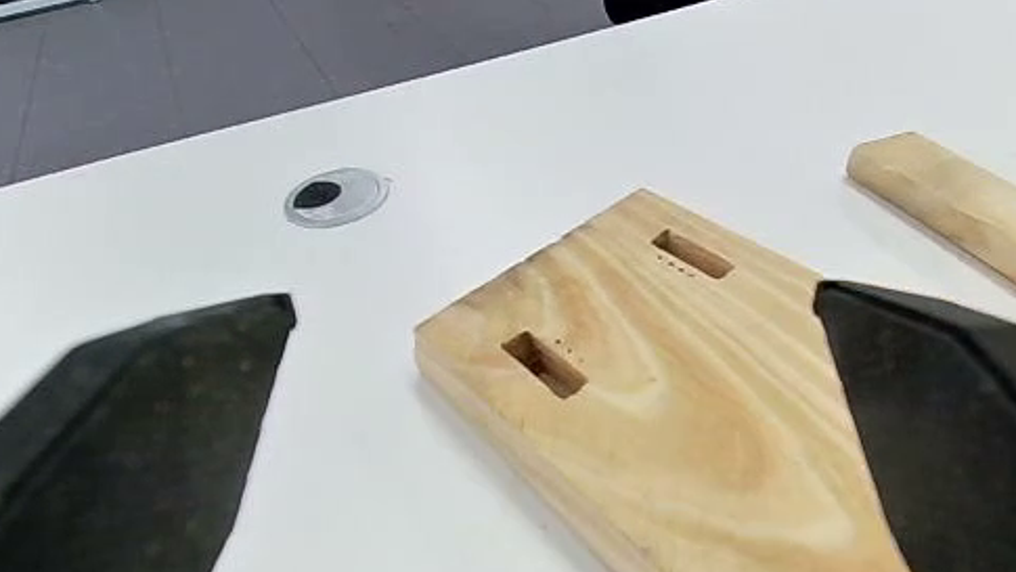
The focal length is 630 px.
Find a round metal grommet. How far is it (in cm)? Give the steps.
Location: (346, 195)
Edges: (285, 211), (388, 185)
Apparent span = sqrt((388 - 285)**2 + (211 - 185)**2) = 106 px
Actual span ~ 6.1 cm
Depth = focal length * actual span / apparent span = 630 * 6.1 / 106 = 36.3 cm
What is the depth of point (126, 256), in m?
0.344
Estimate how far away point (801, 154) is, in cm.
37.3
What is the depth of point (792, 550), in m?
0.175
